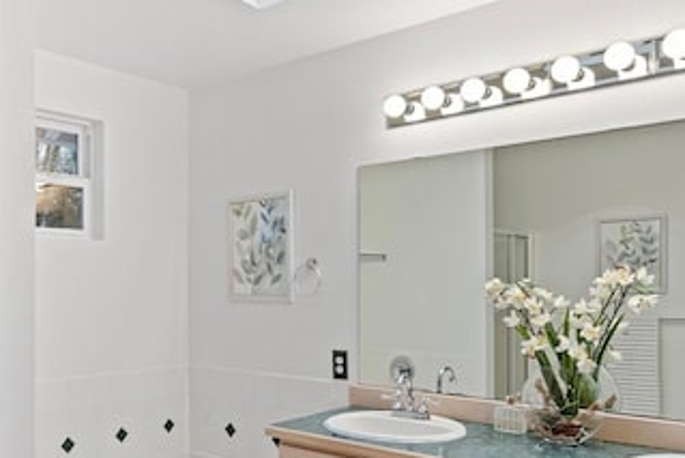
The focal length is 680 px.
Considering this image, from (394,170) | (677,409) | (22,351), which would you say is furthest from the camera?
(394,170)

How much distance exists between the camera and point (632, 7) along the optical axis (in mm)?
2491

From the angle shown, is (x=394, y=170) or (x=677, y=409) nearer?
(x=677, y=409)

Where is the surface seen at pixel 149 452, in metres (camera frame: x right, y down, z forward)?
(-0.96, 1.12, 3.19)

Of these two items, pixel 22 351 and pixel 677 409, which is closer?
pixel 22 351

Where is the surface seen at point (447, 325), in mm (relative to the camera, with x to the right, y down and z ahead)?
(391, 385, 2745)

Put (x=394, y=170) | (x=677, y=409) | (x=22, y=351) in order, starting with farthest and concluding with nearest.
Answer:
(x=394, y=170) → (x=677, y=409) → (x=22, y=351)

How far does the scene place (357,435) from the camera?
225 cm

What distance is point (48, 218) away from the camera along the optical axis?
291 centimetres

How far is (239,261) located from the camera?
10.9 ft

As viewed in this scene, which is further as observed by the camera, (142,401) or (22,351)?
(142,401)

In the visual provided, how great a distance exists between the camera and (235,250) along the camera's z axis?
11.0 feet

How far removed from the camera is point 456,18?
282 cm

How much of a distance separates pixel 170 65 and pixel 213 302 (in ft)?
3.84

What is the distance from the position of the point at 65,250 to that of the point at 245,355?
39.6 inches

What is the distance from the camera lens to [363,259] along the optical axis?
297 centimetres

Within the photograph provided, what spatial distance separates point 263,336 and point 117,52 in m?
1.46

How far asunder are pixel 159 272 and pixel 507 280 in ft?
5.54

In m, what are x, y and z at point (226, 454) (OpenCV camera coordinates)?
(-0.58, 1.14, 3.28)

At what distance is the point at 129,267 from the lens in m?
3.22

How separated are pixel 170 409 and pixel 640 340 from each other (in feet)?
6.98

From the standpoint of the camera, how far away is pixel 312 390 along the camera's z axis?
3.04 meters

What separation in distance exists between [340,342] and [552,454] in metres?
1.09
